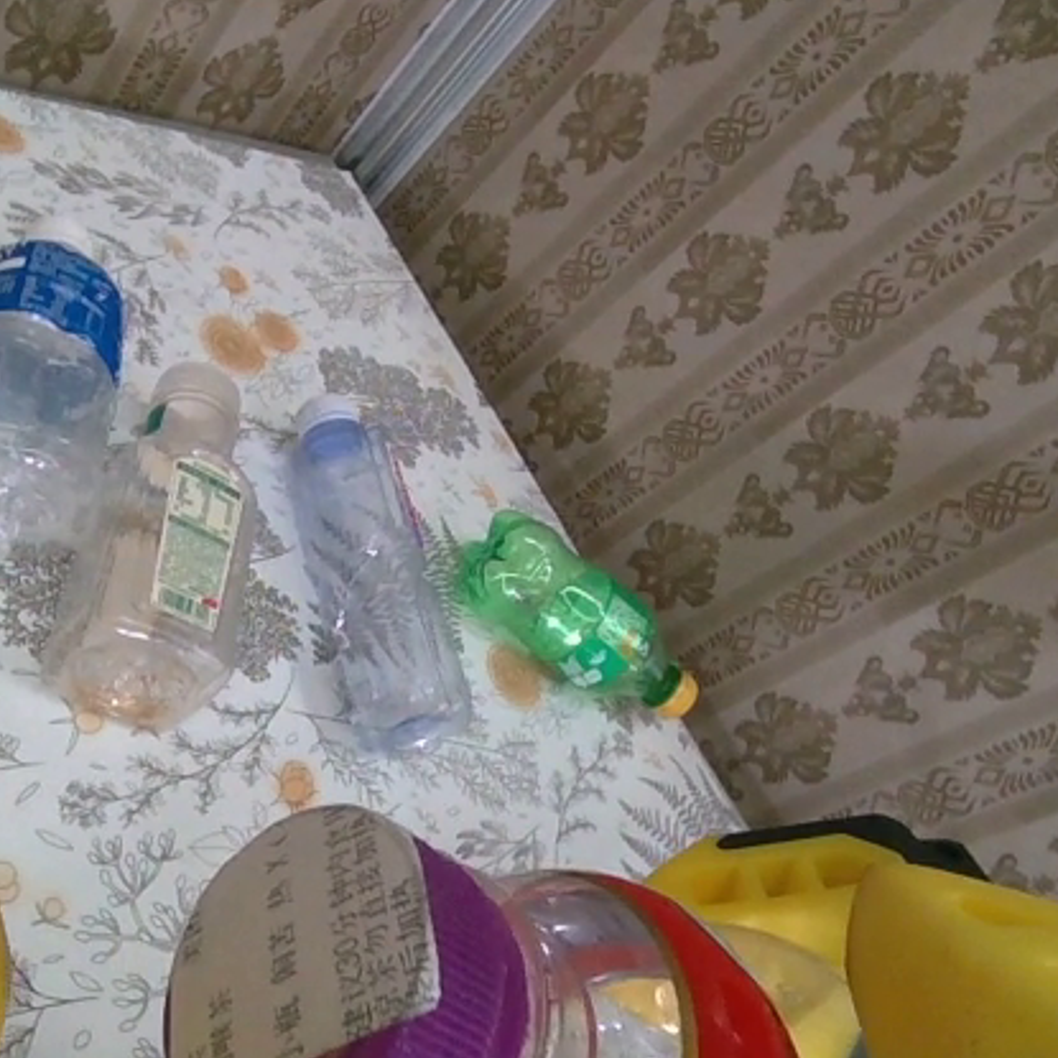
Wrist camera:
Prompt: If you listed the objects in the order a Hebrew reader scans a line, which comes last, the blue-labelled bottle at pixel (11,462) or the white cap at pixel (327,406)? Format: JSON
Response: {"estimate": "the blue-labelled bottle"}

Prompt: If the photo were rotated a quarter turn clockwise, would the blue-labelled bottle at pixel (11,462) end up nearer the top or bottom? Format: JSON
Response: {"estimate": "top"}

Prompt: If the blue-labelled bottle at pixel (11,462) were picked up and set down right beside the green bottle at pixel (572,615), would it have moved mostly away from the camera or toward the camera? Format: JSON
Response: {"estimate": "away from the camera"}

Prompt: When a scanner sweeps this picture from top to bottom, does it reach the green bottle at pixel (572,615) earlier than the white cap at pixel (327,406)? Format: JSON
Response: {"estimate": "no"}

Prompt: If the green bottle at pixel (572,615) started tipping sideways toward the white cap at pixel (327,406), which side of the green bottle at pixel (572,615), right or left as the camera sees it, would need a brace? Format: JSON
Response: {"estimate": "left"}

